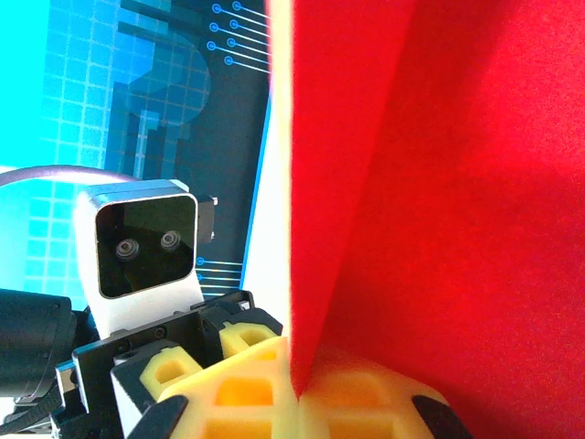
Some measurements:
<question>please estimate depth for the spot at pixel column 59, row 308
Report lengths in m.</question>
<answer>0.200 m.</answer>
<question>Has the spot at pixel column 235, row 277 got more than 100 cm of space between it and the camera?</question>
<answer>Nope.</answer>
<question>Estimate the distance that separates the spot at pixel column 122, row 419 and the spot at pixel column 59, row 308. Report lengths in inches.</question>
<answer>4.3 in.</answer>
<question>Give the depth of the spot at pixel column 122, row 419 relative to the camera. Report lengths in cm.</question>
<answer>12.1 cm.</answer>
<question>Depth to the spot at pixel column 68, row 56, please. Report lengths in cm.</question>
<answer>63.2 cm.</answer>
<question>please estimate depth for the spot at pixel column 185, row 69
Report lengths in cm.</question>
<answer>70.8 cm.</answer>
